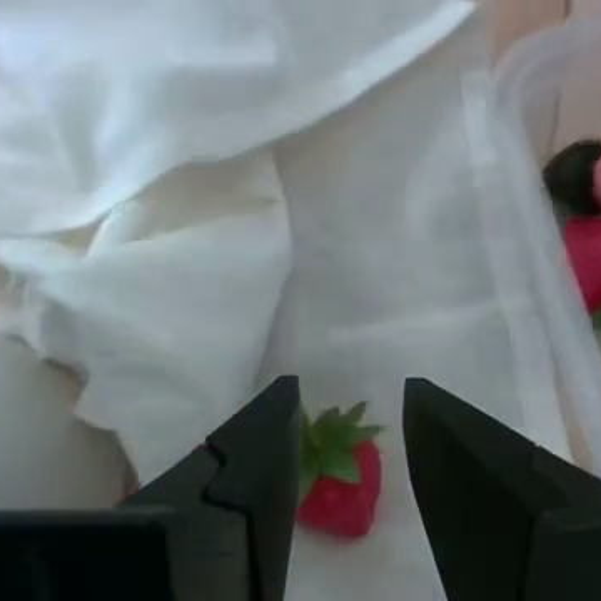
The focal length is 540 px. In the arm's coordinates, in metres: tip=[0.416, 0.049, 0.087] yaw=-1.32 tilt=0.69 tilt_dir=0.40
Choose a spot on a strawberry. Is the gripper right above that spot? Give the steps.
Strawberry: at (339, 484)
Going straight down, the gripper lands at: (360, 431)
Gap right in the image ~ -0.007 m
Gap up in the image ~ -0.016 m
Image right, in the arm's axes = (cos(yaw), sin(yaw)) = (cos(-1.32), sin(-1.32)) = (0.248, -0.969)
Image up, in the arm's axes = (-sin(yaw), cos(yaw)) = (0.969, 0.248)
Move = gap right * image right + gap up * image up = -0.007 * (0.248, -0.969) + (-0.016) * (0.969, 0.248) = (-0.017, 0.003) m
Target = tip + move = (0.416, 0.049) + (-0.017, 0.003) = (0.399, 0.052) m
Length of the move = sqrt((-0.017)**2 + 0.003**2) = 0.017 m
Lined up (within 0.02 m)? 0.017 < 0.02, so yes
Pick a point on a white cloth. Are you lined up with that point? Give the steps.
White cloth: at (149, 184)
Going straight down, the gripper lands at: (360, 431)
Gap right in the image ~ -0.057 m
Gap up in the image ~ 0.065 m
Image right, in the arm's axes = (cos(yaw), sin(yaw)) = (cos(-1.32), sin(-1.32)) = (0.248, -0.969)
Image up, in the arm's axes = (-sin(yaw), cos(yaw)) = (0.969, 0.248)
Move = gap right * image right + gap up * image up = -0.057 * (0.248, -0.969) + 0.065 * (0.969, 0.248) = (0.049, 0.071) m
Target = tip + move = (0.416, 0.049) + (0.049, 0.071) = (0.465, 0.120) m
Length of the move = sqrt(0.049**2 + 0.071**2) = 0.086 m
Lined up (within 0.02 m)? 0.086 >= 0.02, so no
